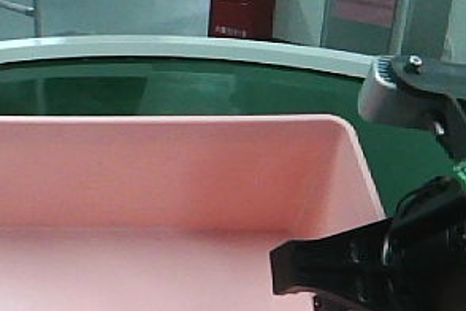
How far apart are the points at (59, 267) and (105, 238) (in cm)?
3.6
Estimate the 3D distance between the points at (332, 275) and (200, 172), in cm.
15.7
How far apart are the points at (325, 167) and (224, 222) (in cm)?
7.8
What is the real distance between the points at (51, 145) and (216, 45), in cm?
136.2
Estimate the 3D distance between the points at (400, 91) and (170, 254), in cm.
20.5
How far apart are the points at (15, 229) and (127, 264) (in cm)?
7.7
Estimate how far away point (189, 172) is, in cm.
47.2
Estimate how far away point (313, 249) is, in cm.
33.3
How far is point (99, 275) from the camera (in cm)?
49.1
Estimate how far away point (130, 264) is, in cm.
49.7
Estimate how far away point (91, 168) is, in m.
0.467
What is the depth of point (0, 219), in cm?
50.2
